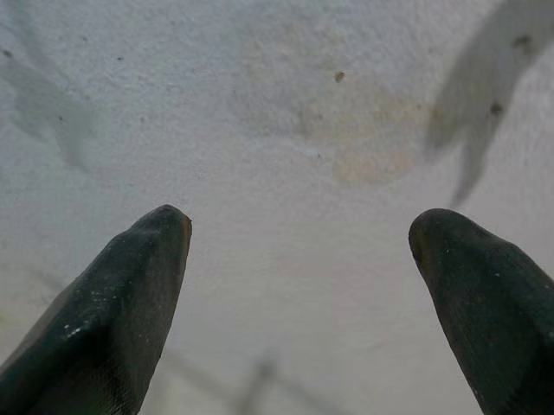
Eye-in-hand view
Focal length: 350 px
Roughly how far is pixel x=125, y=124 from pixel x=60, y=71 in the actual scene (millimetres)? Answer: Estimated: 32 millimetres.
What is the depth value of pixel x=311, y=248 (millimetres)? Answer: The depth is 191 millimetres.
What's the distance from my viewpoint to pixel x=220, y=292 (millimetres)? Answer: 227 millimetres.
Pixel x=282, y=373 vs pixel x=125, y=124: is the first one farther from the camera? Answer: Yes
